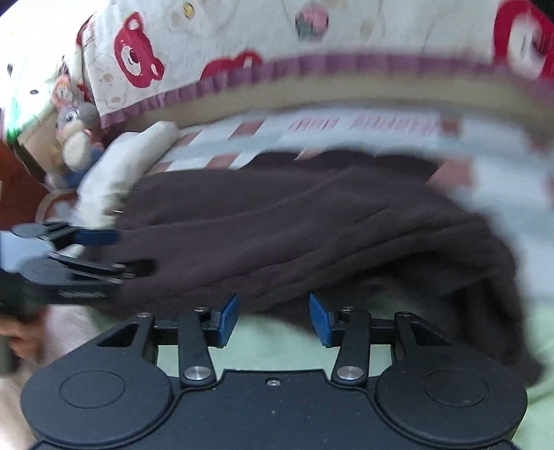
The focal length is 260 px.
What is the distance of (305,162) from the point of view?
0.393 metres

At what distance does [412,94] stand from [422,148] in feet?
0.501

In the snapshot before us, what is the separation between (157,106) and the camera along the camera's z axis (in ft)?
2.143

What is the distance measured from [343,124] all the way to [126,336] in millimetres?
467

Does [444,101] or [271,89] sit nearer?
[444,101]

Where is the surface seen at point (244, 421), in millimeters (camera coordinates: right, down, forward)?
(-6, 36, 43)

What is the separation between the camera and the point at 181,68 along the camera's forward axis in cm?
51.5

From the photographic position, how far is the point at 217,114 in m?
0.617

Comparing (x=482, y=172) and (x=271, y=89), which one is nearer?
(x=482, y=172)

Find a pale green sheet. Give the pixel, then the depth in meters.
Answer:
(269, 346), 0.220 meters

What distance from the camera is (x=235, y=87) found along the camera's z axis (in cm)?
52.6

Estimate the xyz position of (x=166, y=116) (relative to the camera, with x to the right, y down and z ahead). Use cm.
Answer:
(-33.5, -38.3, 67.7)

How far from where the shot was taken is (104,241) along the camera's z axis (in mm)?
237

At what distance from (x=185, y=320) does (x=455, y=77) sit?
52.3cm

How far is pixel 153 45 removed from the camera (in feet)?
1.535

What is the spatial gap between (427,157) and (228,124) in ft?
1.515

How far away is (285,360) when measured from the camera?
0.683 feet

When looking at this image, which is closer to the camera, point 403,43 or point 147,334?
point 147,334
